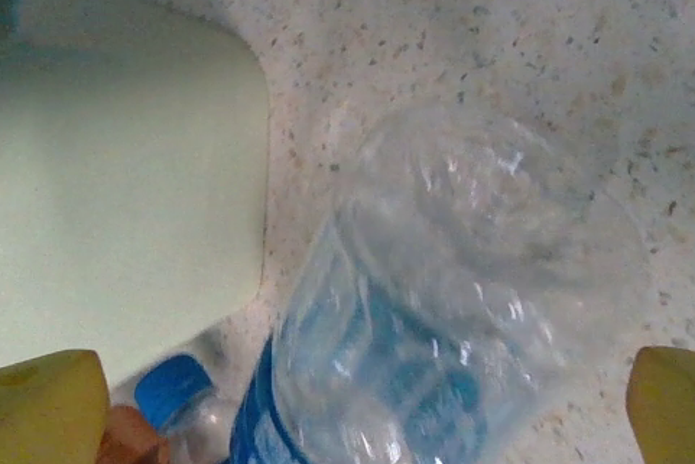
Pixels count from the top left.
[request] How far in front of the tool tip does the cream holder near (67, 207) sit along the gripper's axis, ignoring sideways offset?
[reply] 57 millimetres
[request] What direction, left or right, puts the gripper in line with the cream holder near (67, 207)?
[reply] Left
